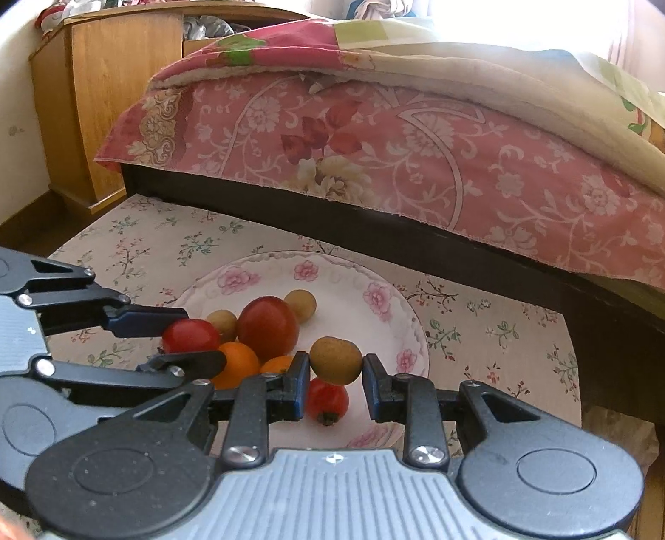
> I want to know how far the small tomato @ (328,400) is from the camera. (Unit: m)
0.169
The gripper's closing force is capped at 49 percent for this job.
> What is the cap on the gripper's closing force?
The closing force is capped at 49 percent.
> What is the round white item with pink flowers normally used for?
Serving or holding food
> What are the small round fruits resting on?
A white plate with pink flowers
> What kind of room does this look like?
A bedroom
